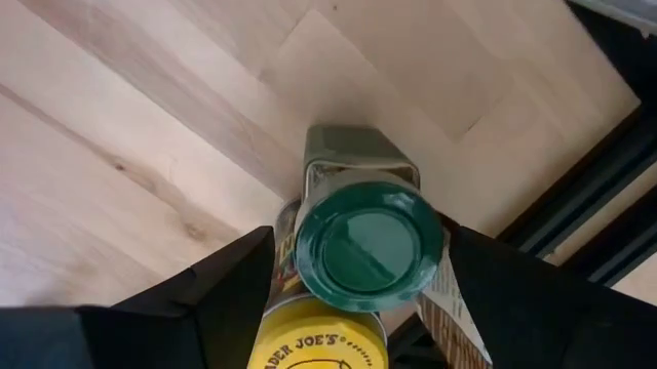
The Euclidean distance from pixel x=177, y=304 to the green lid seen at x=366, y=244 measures fifty-three millimetres.
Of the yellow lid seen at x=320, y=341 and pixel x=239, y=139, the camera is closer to the yellow lid seen at x=320, y=341.
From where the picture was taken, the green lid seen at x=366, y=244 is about ninety-six millimetres away.
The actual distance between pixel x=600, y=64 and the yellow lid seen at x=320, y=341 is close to two hundred sixteen millimetres.
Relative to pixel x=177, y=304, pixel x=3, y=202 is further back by one hundred thirty-five millimetres.
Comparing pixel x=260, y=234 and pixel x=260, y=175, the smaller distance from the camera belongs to pixel x=260, y=234.
